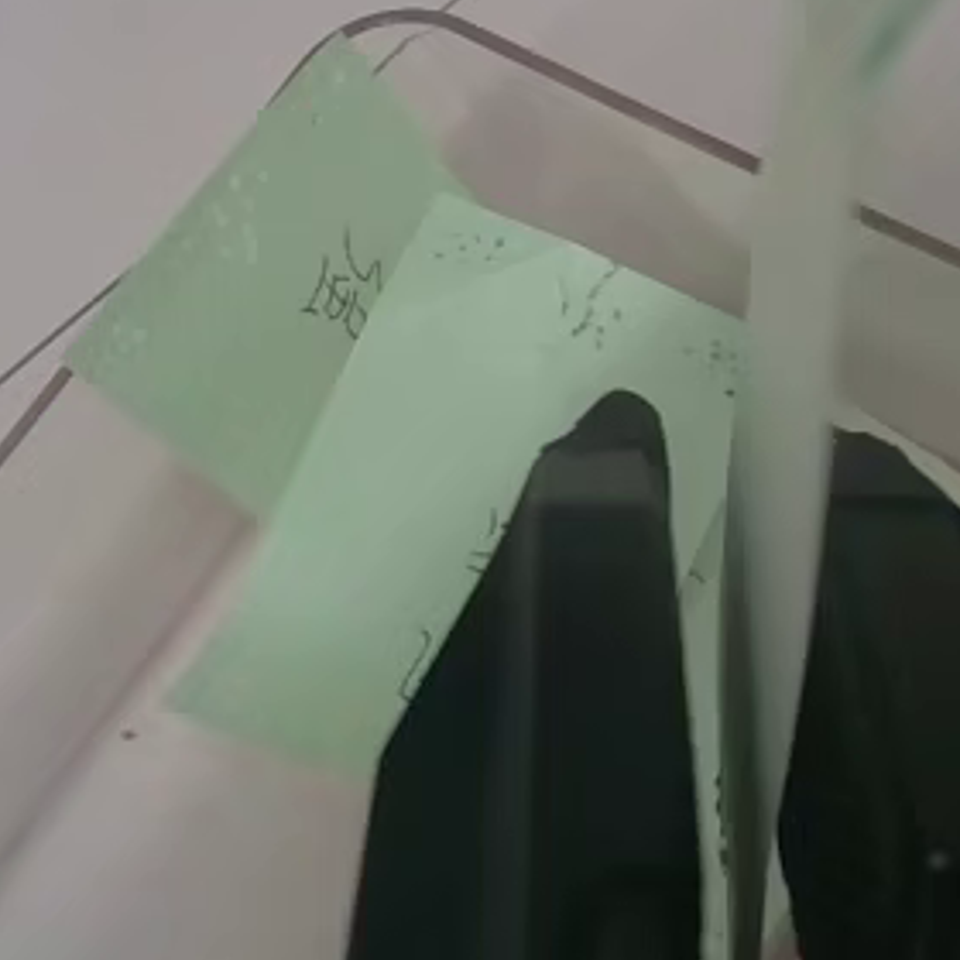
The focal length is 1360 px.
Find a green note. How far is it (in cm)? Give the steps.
Pixel: (224, 344)
Opposite edges: (162, 437), (415, 125)
Apparent span = √((415 − 162)² + (437 − 125)²) = 402 px
True span ≈ 5.1 cm
Distance = focal length × true span ÷ apparent span = 1360 × 5.1 ÷ 402 = 17.3 cm
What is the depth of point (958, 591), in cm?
7.0
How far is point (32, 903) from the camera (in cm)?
19.6
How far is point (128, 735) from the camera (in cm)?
20.4
